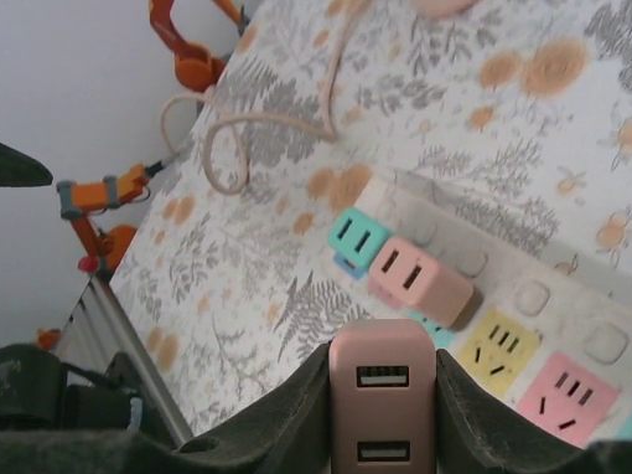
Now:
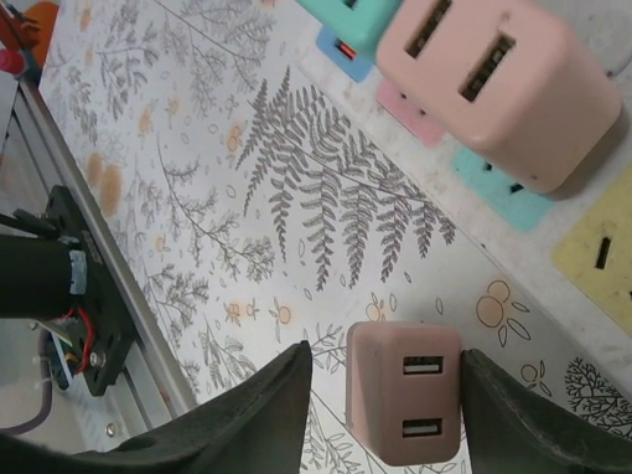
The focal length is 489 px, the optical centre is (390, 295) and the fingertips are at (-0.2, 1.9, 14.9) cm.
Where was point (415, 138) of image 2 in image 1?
[388, 307]
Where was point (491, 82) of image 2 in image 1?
[414, 282]
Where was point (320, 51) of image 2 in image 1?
[335, 264]
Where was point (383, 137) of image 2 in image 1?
[371, 307]
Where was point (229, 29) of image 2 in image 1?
[272, 247]
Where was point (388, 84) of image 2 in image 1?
[373, 282]
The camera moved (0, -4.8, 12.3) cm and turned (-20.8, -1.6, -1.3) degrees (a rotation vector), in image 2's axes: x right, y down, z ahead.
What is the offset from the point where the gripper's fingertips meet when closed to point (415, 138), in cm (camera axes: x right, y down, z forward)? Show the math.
Same point in image 1: (388, 307)
Lens distortion: small
Without the rotation = (388, 307) rotated by (20.8, 1.6, 1.3) degrees = (404, 123)
Disparity in y = 123 - 138 = -15 px
Pixels from centre = 123 - 295 = -172 px
Depth = (focal length * move down - pixels from centre * move ahead) / disparity = (489 * (-4.8) - (-172) * 12.3) / (-15) = (-2347.2 - (-2115.6)) / (-15) = -231.6 / (-15) = 15.4 cm
Right of the camera = (x - centre x) * depth / focal length = (415 - 390) * 15.4 / 489 = 0.8 cm
Down from the camera = (y - centre y) * depth / focal length = (138 - 295) * 15.4 / 489 = -4.9 cm
Offset = (right, down, depth) - fingertips = (0.8, -4.9, 15.4) - (-0.2, 1.9, 14.9) = (1.0, -6.8, 0.5) cm
If I closed now, would that point be between the fingertips? no
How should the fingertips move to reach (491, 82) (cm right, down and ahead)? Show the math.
Same point in image 1: (414, 282)
Lens distortion: small
Without the rotation = (414, 282) rotated by (20.8, 1.6, 1.3) degrees = (433, 95)
Disparity in x = 433 - 491 = -58 px
Pixels from centre = 433 - 390 = 43 px
Depth = (focal length * move right - pixels from centre * move ahead) / disparity = (489 * 0 - 43 * 12.3) / (-58) = (0 - 528.9) / (-58) = -528.9 / (-58) = 9.1 cm
Right of the camera = (x - centre x) * depth / focal length = (491 - 390) * 9.1 / 489 = 1.9 cm
Down from the camera = (y - centre y) * depth / focal length = (82 - 295) * 9.1 / 489 = -4.0 cm
Offset = (right, down, depth) - fingertips = (1.9, -4.0, 9.1) - (-0.2, 1.9, 14.9) = (2.1, -5.9, -5.8) cm
If I closed now, would that point be between the fingertips? no
